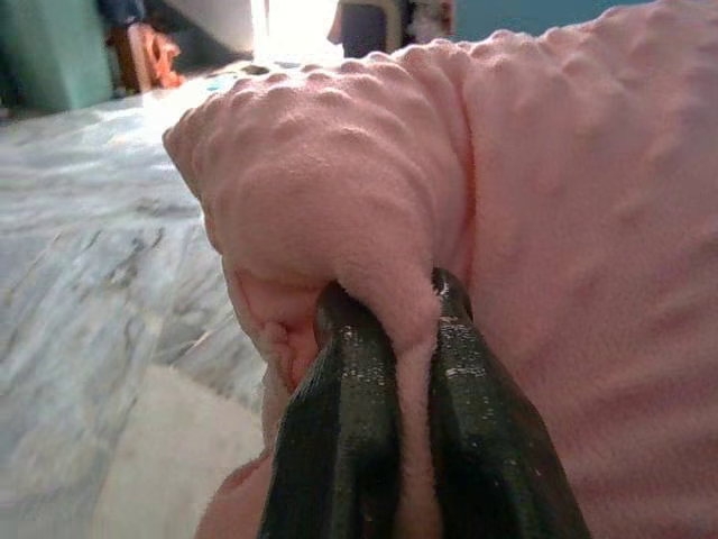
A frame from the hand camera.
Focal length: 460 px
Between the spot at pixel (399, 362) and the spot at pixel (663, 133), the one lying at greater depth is the spot at pixel (663, 133).
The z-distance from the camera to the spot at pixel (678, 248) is 4.1 inches.
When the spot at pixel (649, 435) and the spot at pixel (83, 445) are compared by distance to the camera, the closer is the spot at pixel (649, 435).
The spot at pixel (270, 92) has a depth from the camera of 4.9 inches.
